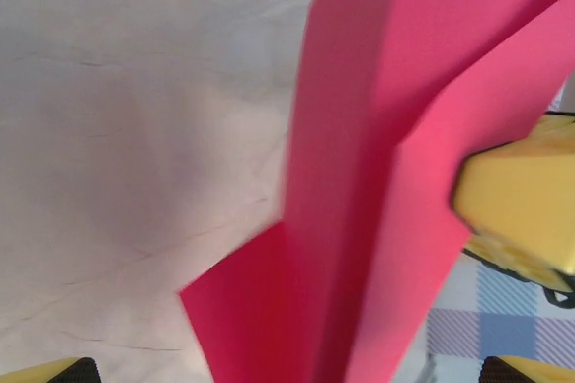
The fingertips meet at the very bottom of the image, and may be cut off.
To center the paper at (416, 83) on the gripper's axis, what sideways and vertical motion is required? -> 3.1 cm to the right, then 6.3 cm up
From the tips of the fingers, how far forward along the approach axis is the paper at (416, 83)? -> ~3.0 cm
